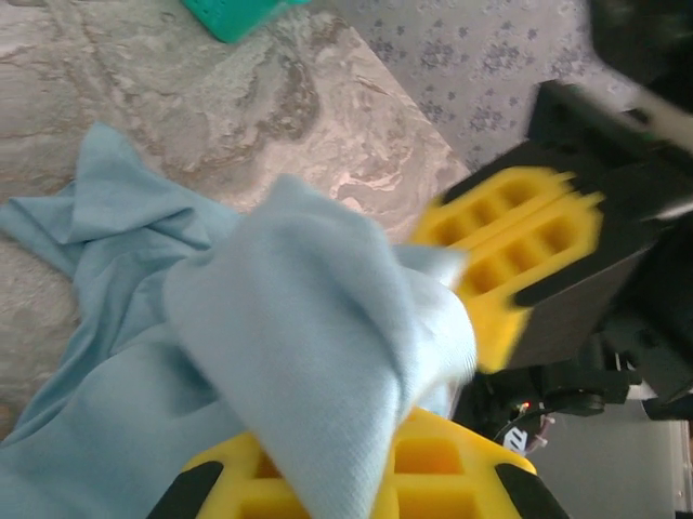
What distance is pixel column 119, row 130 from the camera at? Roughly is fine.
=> ~31 cm
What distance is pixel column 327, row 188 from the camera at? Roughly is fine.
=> ~42 cm
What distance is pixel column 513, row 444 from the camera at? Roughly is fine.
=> ~48 cm
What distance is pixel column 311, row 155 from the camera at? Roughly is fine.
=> ~42 cm
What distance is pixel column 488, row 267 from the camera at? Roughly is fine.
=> ~12 cm
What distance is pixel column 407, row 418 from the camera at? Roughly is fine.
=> ~8 cm
